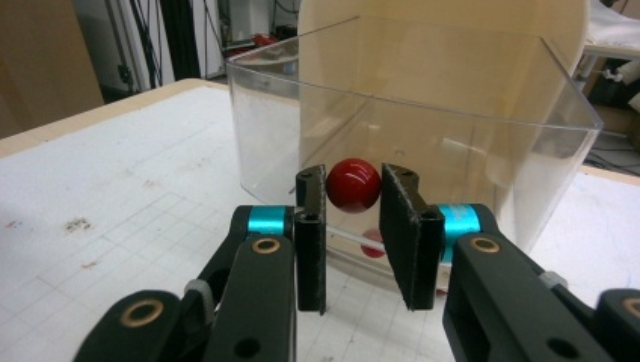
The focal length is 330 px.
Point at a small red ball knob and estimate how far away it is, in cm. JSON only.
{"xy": [352, 184], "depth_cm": 9.9}
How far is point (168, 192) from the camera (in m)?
0.321
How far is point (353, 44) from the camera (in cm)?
25.9
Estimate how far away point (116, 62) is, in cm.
184.8
